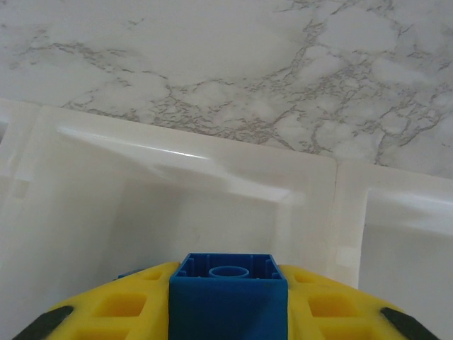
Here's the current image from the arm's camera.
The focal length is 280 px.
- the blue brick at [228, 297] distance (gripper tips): 0.8in
